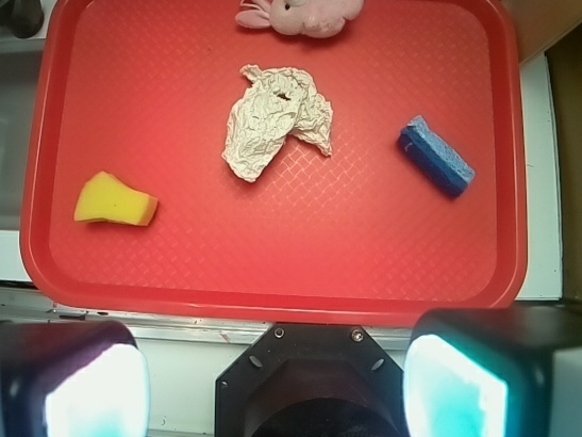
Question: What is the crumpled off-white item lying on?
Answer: It is lying on the red tray.

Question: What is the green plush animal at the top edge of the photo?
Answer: It's a pink rabbit, not green.

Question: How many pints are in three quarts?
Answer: There are six pints in three quarts.

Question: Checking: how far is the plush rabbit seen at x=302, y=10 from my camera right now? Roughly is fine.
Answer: 298mm

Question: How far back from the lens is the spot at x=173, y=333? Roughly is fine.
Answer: 294mm

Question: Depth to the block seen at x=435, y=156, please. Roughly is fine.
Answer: 295mm

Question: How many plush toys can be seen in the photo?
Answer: There is one plush toy.

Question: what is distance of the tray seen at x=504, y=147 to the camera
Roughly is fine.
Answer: 313mm

